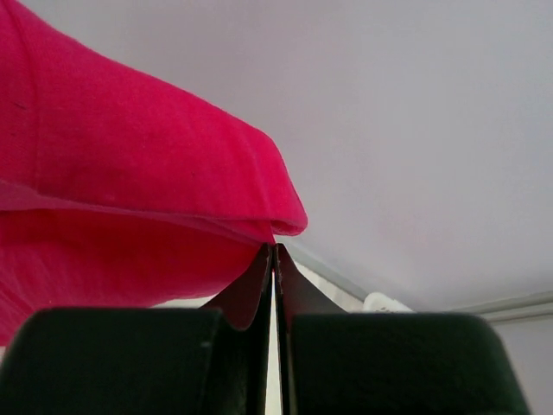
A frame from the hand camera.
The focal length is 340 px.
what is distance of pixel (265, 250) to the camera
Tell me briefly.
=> 0.133 m.
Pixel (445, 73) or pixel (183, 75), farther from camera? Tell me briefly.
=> Probably pixel (183, 75).
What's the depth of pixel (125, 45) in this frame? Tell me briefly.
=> About 0.416 m from the camera.
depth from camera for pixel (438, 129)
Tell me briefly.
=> 0.377 m, roughly.
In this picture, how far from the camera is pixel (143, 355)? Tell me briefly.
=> Maybe 0.031 m.
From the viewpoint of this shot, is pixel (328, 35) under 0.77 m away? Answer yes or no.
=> Yes
